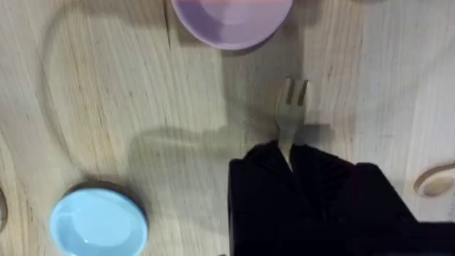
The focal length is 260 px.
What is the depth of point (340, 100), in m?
0.199
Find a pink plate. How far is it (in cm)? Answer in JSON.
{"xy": [232, 21], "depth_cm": 17.4}
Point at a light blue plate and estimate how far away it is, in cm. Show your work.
Pixel: (98, 222)
Edges: (49, 221), (146, 221)
Size in the image = 146 - 49 = 97 px
True size ≈ 7.8 cm
Depth = focal length · true size / size in the image = 260 · 7.8 / 97 = 20.9 cm
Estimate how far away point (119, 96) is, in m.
0.192
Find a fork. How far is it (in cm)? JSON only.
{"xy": [291, 114], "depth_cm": 19.9}
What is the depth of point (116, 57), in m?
0.183
